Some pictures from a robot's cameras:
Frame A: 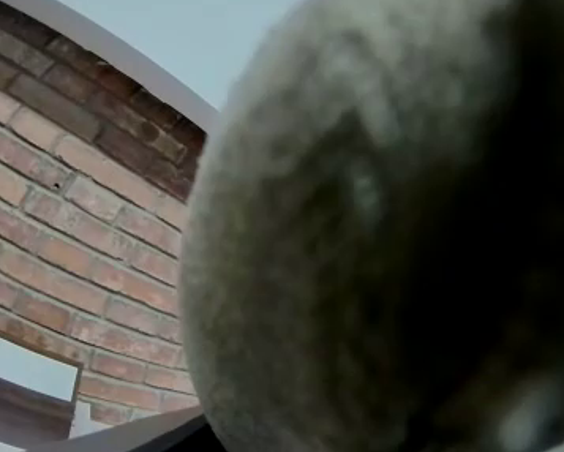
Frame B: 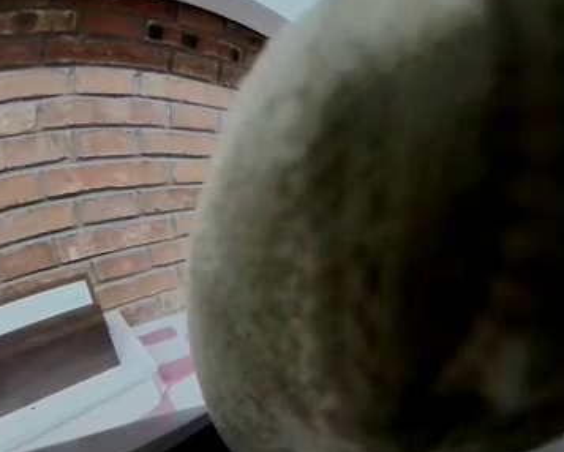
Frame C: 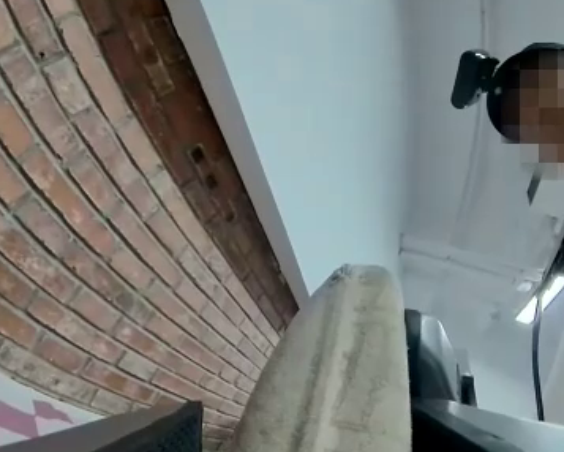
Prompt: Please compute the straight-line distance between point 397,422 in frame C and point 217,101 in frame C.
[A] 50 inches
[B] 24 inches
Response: [B]

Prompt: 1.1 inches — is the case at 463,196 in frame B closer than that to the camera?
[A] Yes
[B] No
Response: [B]

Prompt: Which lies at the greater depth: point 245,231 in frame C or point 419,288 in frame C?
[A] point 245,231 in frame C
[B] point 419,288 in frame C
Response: [B]

